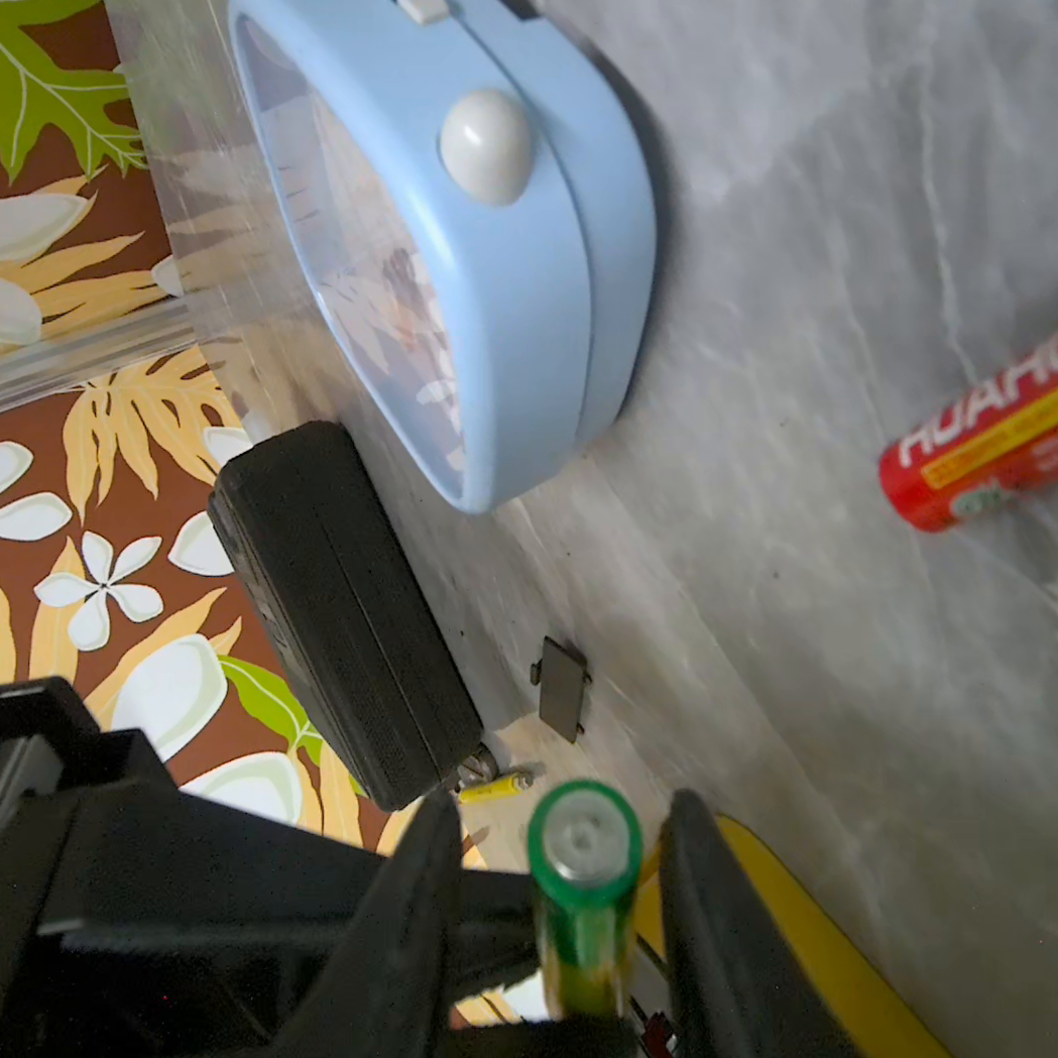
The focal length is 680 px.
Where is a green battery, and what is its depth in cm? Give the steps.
Location: (584, 832)
Edge pixels: (536, 899), (634, 899)
Size in pixels = 634 − 536 = 98 px
Actual size ≈ 1.1 cm
Distance from the camera = focal length × actual size ÷ size in pixels = 680 × 1.1 ÷ 98 = 7.6 cm
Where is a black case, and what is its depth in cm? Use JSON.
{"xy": [302, 525], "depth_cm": 33.3}
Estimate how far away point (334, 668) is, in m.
0.333
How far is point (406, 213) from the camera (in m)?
0.093
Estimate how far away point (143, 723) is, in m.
0.555
